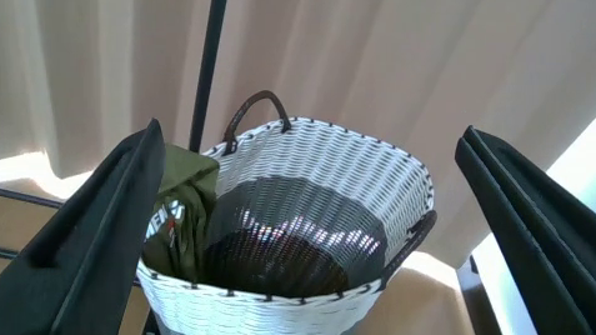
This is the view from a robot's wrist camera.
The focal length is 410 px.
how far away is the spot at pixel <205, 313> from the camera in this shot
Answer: 45.5 cm.
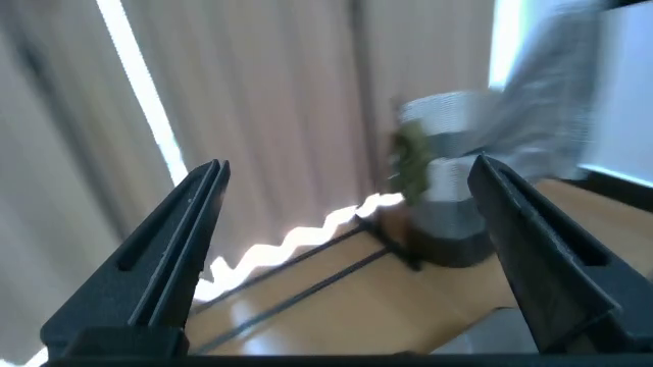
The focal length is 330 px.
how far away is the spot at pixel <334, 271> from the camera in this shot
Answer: 111.3 cm.
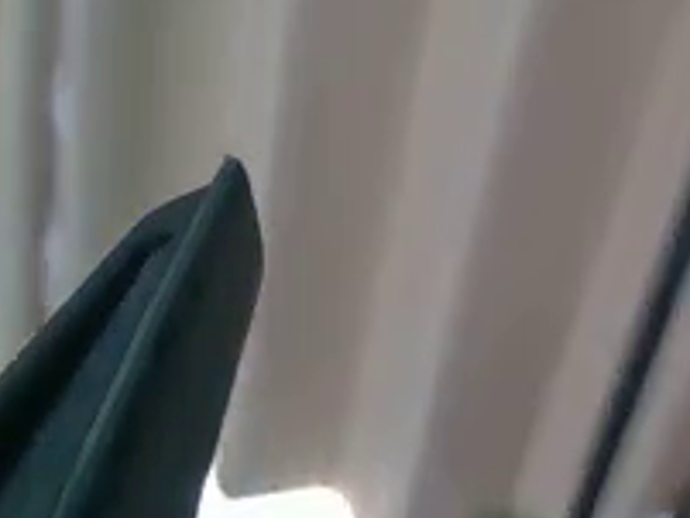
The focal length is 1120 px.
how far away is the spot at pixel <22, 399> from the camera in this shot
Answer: 13.3 cm.
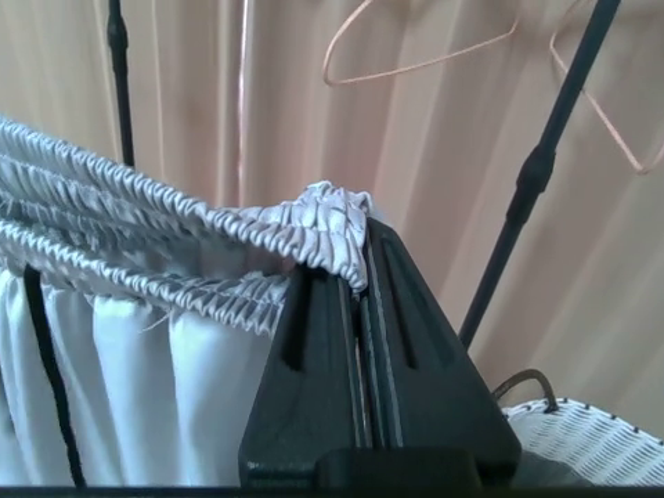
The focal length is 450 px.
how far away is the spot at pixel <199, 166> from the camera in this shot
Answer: 94.7 cm.
